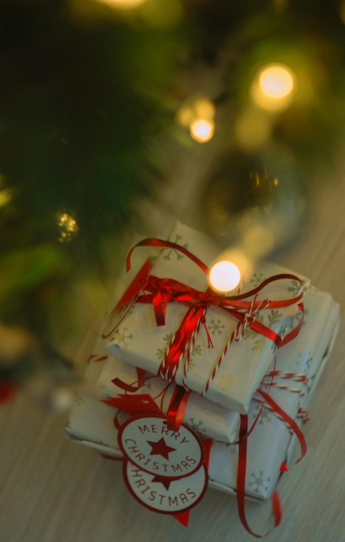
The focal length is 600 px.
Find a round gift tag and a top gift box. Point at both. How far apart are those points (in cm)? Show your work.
Round gift tag: at (160, 446), depth: about 35.9 cm
Top gift box: at (204, 322), depth: about 35.1 cm
Offset in the image plane: about 7.9 cm
Depth offset = 35.9 - 35.1 = 0.8 cm
Total distance = sqrt(offset in the image plane^2 + depth offset^2) = sqrt(7.9^2 + 0.8^2) = 7.9 cm
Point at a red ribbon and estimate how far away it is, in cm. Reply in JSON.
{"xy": [199, 306], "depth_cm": 35.4}
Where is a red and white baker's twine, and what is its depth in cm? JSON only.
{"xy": [237, 335], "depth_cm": 34.5}
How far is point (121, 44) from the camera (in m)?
0.275
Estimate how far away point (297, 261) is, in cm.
43.5
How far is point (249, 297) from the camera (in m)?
0.359
